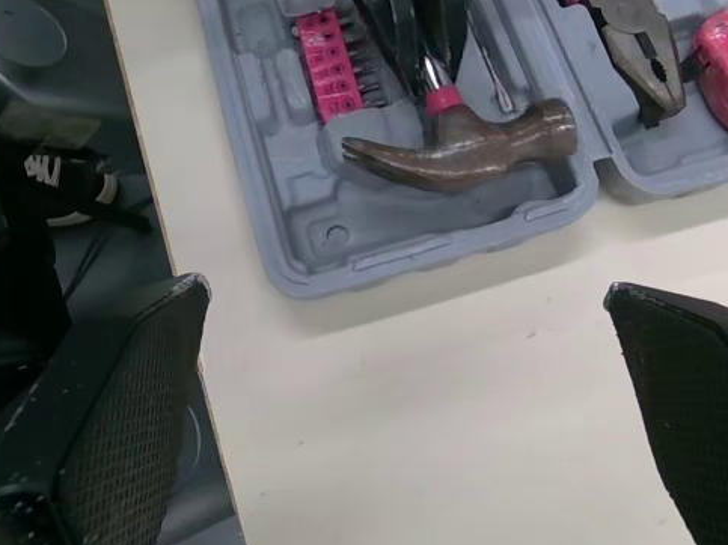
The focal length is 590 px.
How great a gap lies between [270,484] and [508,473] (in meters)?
0.081

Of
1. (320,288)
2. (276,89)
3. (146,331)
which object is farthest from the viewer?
(276,89)

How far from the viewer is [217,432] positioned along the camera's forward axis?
0.680 feet

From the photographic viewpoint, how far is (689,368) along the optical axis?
0.259ft

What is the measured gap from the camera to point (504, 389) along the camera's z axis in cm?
20.7

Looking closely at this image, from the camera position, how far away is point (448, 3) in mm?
183

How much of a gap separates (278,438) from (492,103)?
143 mm

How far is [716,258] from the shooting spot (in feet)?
0.708

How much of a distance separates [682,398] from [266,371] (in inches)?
6.02

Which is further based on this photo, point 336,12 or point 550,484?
point 336,12

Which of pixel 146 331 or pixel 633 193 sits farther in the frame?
pixel 633 193

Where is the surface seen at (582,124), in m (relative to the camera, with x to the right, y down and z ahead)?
(0.077, -0.052, 0.205)

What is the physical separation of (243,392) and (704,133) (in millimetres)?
199

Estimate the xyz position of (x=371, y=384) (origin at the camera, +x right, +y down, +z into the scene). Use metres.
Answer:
(0.003, 0.040, 0.209)

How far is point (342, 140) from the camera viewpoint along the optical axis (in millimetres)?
193

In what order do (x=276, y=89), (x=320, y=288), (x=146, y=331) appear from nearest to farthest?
(x=146, y=331) → (x=320, y=288) → (x=276, y=89)

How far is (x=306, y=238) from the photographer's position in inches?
8.39

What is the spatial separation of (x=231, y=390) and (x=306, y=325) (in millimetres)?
35

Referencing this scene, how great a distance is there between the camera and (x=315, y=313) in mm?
214

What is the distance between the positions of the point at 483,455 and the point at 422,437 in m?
0.021

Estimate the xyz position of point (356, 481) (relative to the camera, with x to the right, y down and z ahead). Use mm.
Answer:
(-3, 71, 202)

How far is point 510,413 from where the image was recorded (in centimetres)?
20.5
